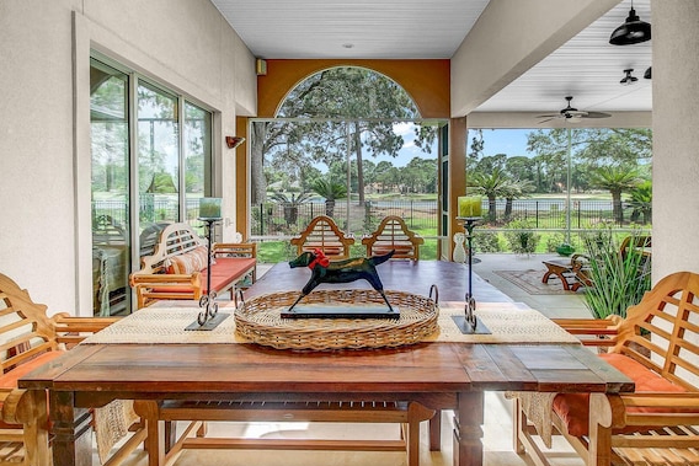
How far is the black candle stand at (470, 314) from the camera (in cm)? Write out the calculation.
Edge pixels: (464, 219), (477, 334)
Real size ~ 38.9 cm
Size in the image = sqrt((477 - 464)**2 + (334 - 219)**2) = 116 px
Focal length ~ 540 px
Depth = focal length * real size / size in the image = 540 * 38.9 / 116 = 181.1 cm
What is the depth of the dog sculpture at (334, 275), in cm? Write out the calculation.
Edge pixels: (289, 308), (391, 308)
Real size ~ 34.2 cm
Size in the image = 391 - 289 = 102 px
Depth = focal length * real size / size in the image = 540 * 34.2 / 102 = 181.1 cm
